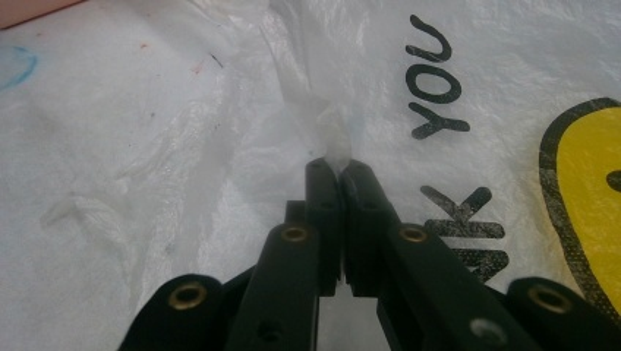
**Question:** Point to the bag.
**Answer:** x=183, y=146

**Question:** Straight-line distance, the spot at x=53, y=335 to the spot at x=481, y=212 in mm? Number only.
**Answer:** 158

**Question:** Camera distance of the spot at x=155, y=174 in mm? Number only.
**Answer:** 139

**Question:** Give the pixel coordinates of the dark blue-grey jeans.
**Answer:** Dark blue-grey jeans not visible.

